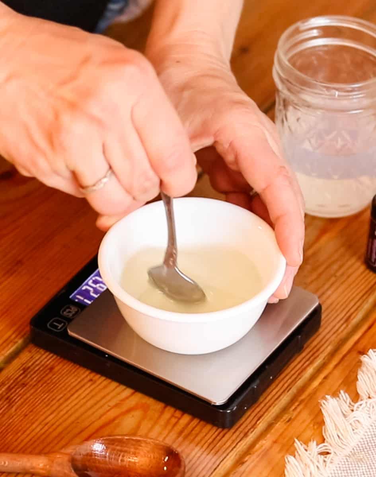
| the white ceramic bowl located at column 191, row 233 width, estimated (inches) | 3.8 |
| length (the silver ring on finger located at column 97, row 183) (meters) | 0.018 |
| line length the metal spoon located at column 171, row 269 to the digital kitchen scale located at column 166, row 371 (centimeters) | 5.9 |
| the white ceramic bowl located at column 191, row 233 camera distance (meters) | 0.644 |
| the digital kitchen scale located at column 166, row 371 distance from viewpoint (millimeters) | 592 |
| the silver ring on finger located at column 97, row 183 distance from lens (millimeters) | 556 |
